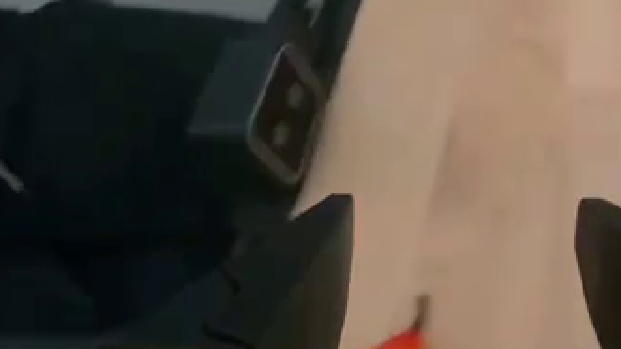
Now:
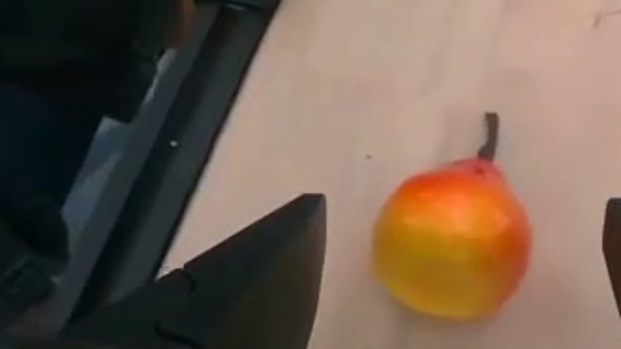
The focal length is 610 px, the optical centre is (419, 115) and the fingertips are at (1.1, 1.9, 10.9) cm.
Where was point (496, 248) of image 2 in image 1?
out of view
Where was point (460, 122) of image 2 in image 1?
[401, 304]
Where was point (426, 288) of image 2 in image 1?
out of view
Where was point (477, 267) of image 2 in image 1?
out of view
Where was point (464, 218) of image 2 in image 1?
out of view
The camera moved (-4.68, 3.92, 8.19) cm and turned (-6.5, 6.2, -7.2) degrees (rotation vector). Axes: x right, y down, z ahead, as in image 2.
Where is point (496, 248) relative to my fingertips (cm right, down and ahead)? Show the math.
Same point in image 1: out of view, so can't triangulate
Estimated depth ≈ 11.3 cm
Right of the camera = (x − centre x) × depth ÷ focal length = (496 − 419) × 11.3 ÷ 610 = 1.4 cm
Down from the camera = (y − centre y) × depth ÷ focal length = (248 − 115) × 11.3 ÷ 610 = 2.5 cm
From the fingertips = (right, down, depth) − fingertips = (1.4, 2.5, 11.3) − (1.1, 1.9, 10.9) = (0.3, 0.6, 0.4) cm
Would the fingertips close on that exact spot? yes
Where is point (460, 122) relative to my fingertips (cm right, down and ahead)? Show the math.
Same point in image 1: (401, 304)
Lens distortion: small
With the camera's turn undone = (401, 304) rotated by (6.5, -6.2, 7.2) degrees = (317, 224)
Parallax in x = 317 − 460 = -143 px
Pixels from centre = 317 − 419 = -102 px
Depth = (focal length × move right − pixels from centre × move ahead) ÷ parallax = (610 × (-4.68) − (-102) × 8.19) ÷ (-143) = (-2854.8 − (-835.38)) ÷ (-143) = -2019.42 ÷ (-143) = 14.1 cm
Right of the camera = (x − centre x) × depth ÷ focal length = (460 − 419) × 14.1 ÷ 610 = 0.9 cm
Down from the camera = (y − centre y) × depth ÷ focal length = (122 − 115) × 14.1 ÷ 610 = 0.2 cm
From the fingertips = (right, down, depth) − fingertips = (0.9, 0.2, 14.1) − (1.1, 1.9, 10.9) = (-0.2, -1.7, 3.2) cm
Would the fingertips close on that exact spot? no
